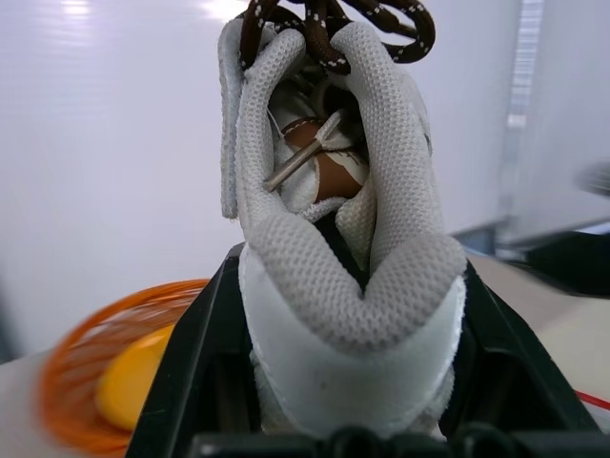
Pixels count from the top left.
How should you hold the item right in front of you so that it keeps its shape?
Grip it firmly but gently around the heel, without crushing the padded collar.
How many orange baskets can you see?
Just one.
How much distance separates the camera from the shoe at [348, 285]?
60 mm.
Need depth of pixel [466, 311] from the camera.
65 mm.
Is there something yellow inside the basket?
Yes, there is.
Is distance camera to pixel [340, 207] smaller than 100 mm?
Yes.
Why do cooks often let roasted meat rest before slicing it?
Resting lets the juices settle back into the meat, so less runs out when it's cut.
